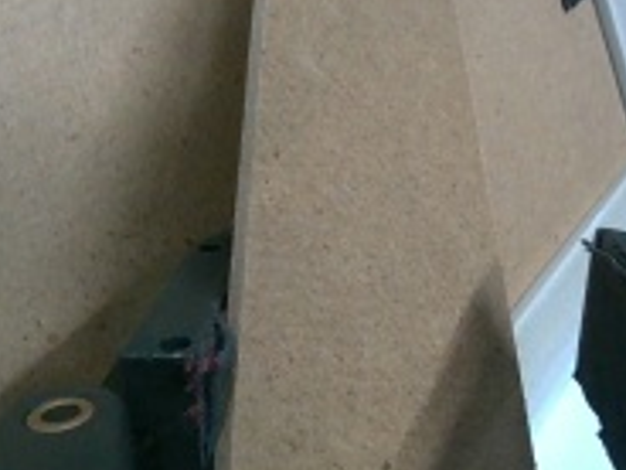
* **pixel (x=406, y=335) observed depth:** 88 millimetres
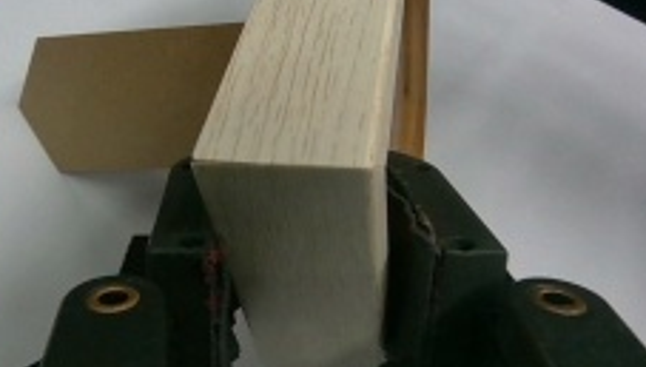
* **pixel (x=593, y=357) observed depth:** 67 millimetres
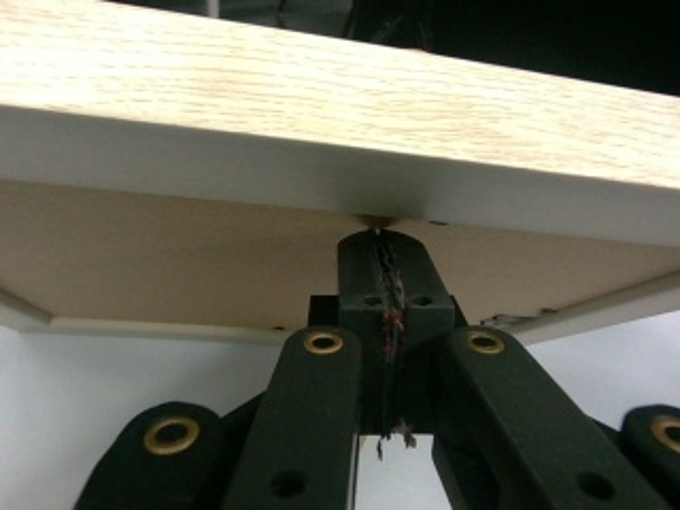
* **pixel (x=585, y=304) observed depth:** 217 millimetres
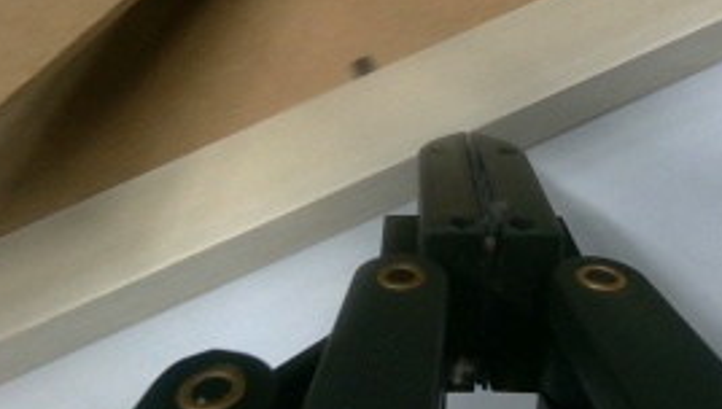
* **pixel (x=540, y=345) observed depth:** 82 millimetres
